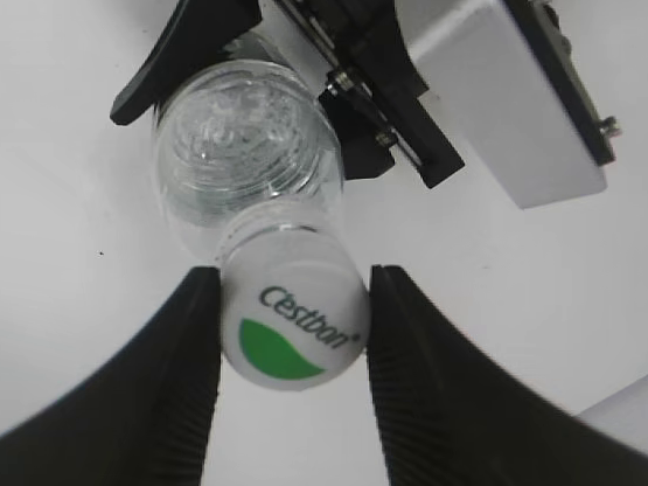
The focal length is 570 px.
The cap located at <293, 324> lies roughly 0.003 metres from the fingertips.
